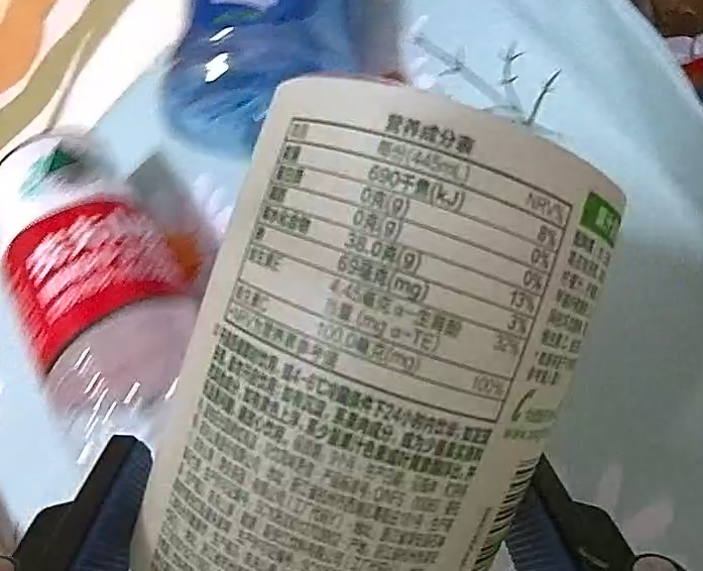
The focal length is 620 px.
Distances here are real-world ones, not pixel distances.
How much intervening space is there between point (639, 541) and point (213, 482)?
14.3 cm

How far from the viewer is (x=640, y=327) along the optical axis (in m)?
0.174

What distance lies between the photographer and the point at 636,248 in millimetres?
179

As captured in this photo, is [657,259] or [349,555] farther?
[657,259]

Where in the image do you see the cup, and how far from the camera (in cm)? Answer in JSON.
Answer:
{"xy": [376, 410], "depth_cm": 7.4}

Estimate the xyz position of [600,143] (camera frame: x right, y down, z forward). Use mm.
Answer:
(82, -46, 189)

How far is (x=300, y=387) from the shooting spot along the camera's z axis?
0.076 m

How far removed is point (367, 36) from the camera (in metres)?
0.229

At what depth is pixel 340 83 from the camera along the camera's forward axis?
79mm

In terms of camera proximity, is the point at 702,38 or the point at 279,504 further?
the point at 702,38

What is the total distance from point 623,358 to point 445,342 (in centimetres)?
12.4

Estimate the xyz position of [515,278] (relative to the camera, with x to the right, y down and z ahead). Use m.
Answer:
(0.021, -0.001, 0.075)

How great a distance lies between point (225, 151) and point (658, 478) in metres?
0.186

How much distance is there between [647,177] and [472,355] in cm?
13.9

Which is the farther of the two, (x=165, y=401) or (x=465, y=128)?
(x=165, y=401)

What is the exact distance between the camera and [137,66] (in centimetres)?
40.5

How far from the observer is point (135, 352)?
0.176m

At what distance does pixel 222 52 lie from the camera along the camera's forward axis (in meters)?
0.179
